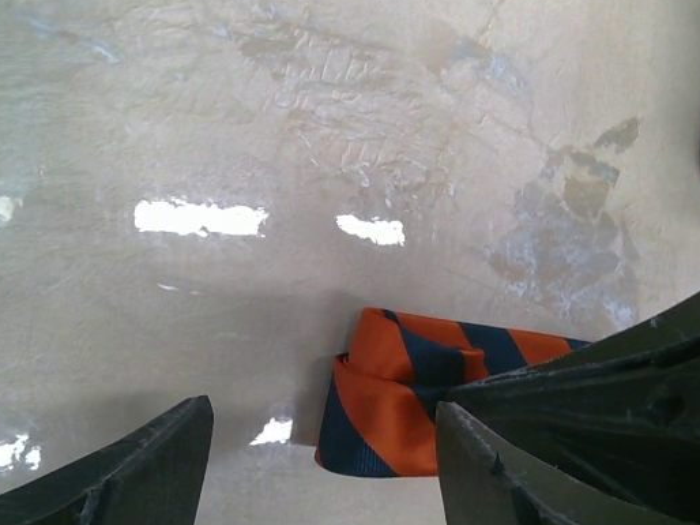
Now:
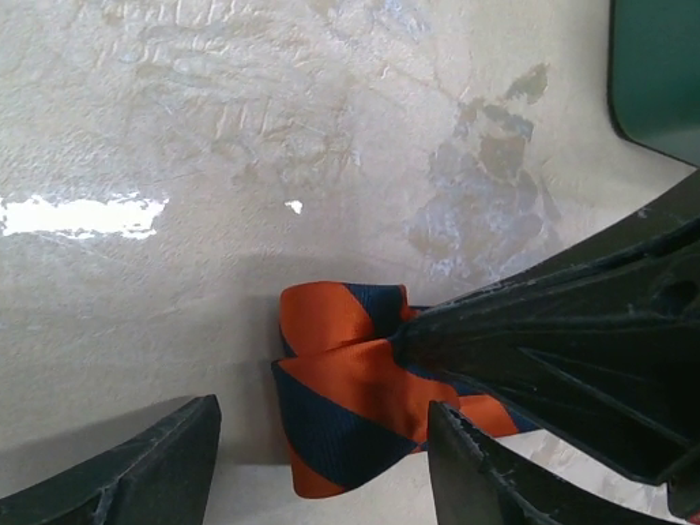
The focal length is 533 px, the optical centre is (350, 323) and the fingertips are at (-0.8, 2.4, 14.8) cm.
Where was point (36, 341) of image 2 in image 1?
[195, 303]
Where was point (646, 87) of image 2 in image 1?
out of view
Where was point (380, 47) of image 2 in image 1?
[482, 100]
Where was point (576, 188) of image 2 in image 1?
[658, 232]
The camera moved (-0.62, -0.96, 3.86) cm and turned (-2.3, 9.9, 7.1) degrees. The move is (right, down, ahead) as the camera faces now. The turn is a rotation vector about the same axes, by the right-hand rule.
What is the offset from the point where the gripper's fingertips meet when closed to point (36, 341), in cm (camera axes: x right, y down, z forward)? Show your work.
Match in image 1: (195, 303)
Lens distortion: small
Without the rotation = (195, 303) rotated by (2.3, -9.9, -7.1) degrees = (86, 306)
Parallax in x = 86 - 36 = 50 px
Pixels from centre = 86 - 350 = -264 px
Depth = (focal length · move right - pixels from centre · move ahead) / parallax = (533 · (-0.62) - (-264) · 3.86) / 50 = (-330.46 - (-1019.04)) / 50 = 688.58 / 50 = 13.8 cm
Right of the camera = (x - centre x) · depth / focal length = (36 - 350) · 13.8 / 533 = -8.1 cm
Down from the camera = (y - centre y) · depth / focal length = (341 - 323) · 13.8 / 533 = 0.5 cm
From the fingertips = (right, down, depth) - fingertips = (-8.1, 0.5, 13.8) - (-0.8, 2.4, 14.8) = (-7.3, -1.9, -1.0) cm
Would closing now pinch that exact spot? no
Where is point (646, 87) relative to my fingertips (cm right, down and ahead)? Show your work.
Match in image 1: out of view, so can't triangulate
Estimated depth ≈ 25.3 cm
Right of the camera ≈ 14.2 cm
Down from the camera ≈ -11.3 cm
From the fingertips = (right, down, depth) - fingertips = (14.2, -11.3, 25.3) - (-0.8, 2.4, 14.8) = (15.0, -13.7, 10.5) cm
Would closing now pinch that exact spot? no
